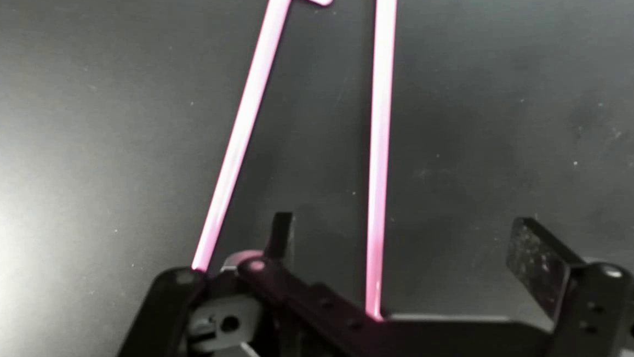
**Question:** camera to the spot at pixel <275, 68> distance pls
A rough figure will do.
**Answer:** 0.16 meters

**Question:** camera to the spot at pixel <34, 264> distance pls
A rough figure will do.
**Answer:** 0.21 meters

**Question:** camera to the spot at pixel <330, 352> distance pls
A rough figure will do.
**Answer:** 0.08 meters

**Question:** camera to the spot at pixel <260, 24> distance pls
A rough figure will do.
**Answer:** 0.16 meters

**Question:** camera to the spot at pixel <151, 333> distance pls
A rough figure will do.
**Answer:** 0.09 meters

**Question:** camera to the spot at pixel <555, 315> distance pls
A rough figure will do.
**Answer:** 0.13 meters

